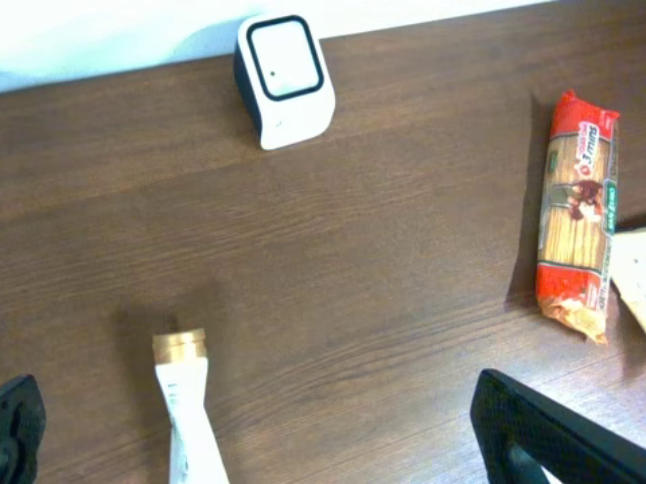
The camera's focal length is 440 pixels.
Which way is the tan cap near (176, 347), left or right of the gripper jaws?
left
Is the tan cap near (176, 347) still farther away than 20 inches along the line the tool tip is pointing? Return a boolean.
false
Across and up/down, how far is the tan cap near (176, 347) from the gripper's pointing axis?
left: 3.0 inches and down: 7.1 inches
